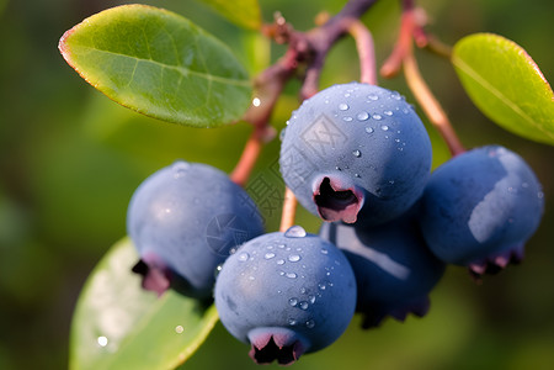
1. In this picture, how far from the camera is the stem of blueberry located at x=365, y=52? Answer in millimetres.
Around 112 millimeters
2. Which is farther away in this picture, the brown stem located at x=430, y=105 or the blueberry calyx located at x=276, y=345?
The brown stem
3. How much is the distance from the spot at x=417, y=244 to the blueberry located at x=356, y=154? Answer in millimetres.
Around 18 millimeters
4. How far does the camera sit from the blueberry located at x=356, y=154? Answer in millimetres.
Around 92 millimeters
